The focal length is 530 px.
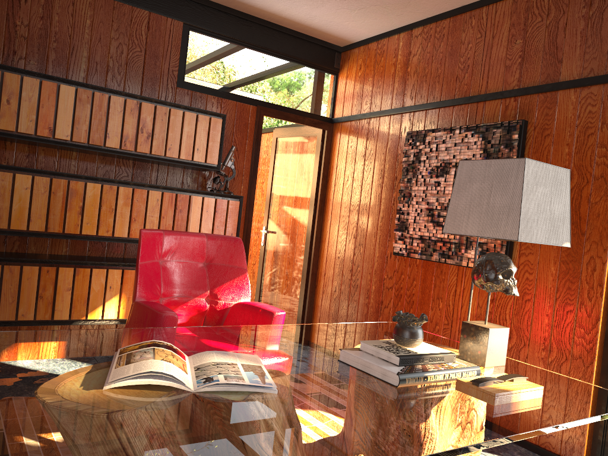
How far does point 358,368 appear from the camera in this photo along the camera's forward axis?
5.44ft

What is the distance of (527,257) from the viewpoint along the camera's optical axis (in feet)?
9.55

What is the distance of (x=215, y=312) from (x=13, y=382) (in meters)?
1.52

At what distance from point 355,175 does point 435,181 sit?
0.90 meters

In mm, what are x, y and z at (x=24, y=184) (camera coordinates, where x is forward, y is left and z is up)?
(2952, 1570, 241)

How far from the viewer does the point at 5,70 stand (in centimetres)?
289

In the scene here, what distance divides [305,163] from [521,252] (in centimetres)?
221

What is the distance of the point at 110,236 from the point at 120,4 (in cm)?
154

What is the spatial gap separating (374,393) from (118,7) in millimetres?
3120

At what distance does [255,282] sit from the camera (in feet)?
17.7

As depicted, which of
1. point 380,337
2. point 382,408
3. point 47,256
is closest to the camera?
point 382,408

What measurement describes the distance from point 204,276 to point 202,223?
2.87 feet

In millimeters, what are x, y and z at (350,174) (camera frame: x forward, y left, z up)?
(4263, -373, 430)

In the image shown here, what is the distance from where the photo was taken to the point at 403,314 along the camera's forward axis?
5.82 ft

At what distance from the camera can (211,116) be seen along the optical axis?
11.7 feet

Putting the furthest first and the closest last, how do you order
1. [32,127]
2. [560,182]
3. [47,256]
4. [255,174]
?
[255,174], [47,256], [32,127], [560,182]

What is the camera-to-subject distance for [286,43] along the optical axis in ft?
13.7

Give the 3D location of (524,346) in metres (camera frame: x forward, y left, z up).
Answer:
(2.88, -1.21, -0.65)

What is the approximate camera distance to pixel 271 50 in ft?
13.5

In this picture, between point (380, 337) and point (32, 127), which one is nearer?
point (380, 337)

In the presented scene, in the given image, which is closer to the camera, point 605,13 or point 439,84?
point 605,13

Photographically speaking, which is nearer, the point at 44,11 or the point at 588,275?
the point at 588,275

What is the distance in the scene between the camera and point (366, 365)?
64.1 inches
